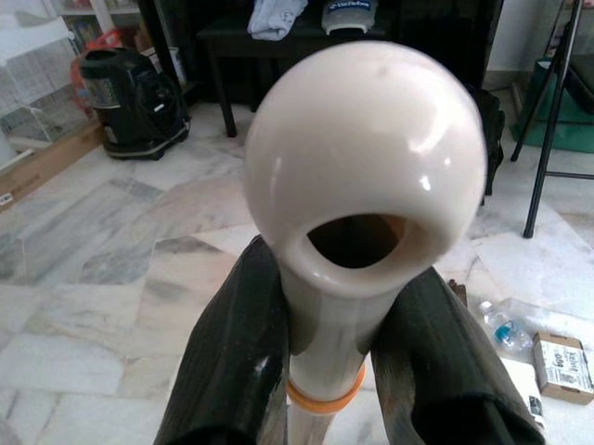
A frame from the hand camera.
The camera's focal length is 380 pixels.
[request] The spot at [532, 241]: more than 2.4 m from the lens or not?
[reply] No
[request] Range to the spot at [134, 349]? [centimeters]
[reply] Approximately 88.5 cm
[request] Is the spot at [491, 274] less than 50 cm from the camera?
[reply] No
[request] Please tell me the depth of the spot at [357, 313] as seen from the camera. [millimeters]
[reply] Approximately 65 mm
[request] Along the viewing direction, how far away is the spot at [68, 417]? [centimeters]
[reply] Approximately 79.1 cm
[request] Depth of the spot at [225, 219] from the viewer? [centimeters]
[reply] Approximately 121.6 cm
